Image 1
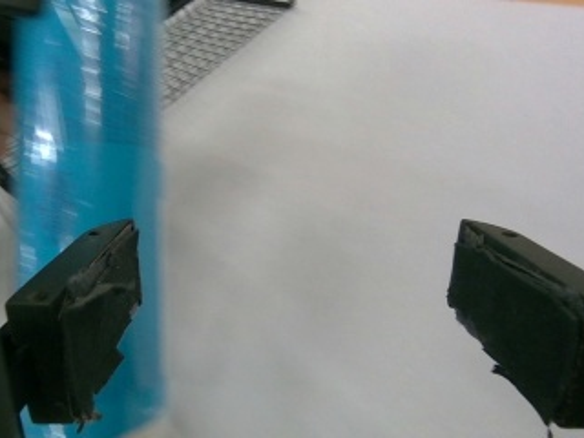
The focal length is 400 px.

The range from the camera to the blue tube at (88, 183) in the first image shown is 148mm.
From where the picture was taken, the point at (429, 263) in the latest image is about 234mm away.
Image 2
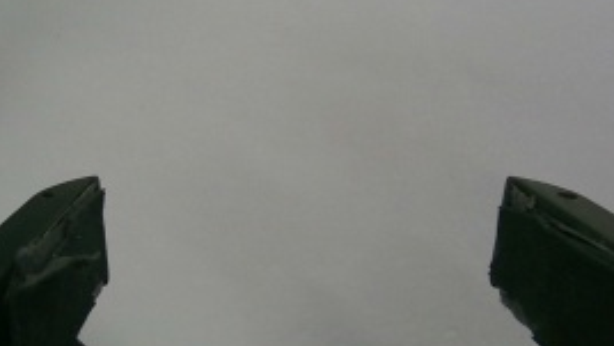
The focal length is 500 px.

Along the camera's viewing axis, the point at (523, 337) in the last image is 155mm out.
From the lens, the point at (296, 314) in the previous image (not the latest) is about 234mm away.
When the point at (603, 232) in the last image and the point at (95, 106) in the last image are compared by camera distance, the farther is the point at (95, 106) in the last image.
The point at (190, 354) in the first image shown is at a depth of 234mm.
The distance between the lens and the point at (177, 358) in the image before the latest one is 235mm.
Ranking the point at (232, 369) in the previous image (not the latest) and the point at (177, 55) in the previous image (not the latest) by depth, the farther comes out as the point at (177, 55) in the previous image (not the latest).
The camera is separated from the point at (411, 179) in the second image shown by 187mm.
